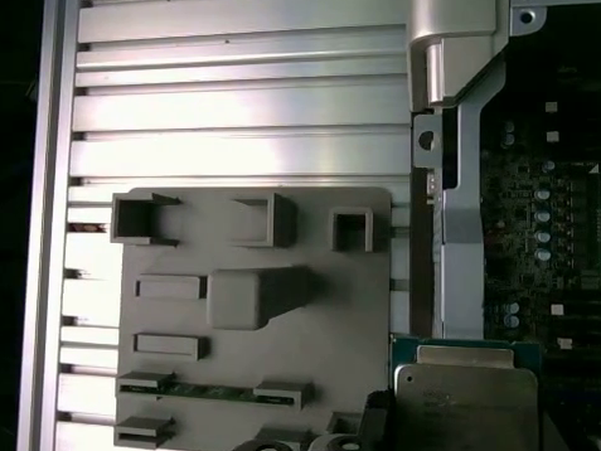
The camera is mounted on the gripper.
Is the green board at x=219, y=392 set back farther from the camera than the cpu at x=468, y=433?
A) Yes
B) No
A
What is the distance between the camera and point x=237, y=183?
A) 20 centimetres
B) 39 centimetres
B
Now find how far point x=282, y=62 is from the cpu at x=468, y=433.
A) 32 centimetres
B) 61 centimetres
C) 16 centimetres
A
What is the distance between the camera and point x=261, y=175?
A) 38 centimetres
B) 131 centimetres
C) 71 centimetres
A
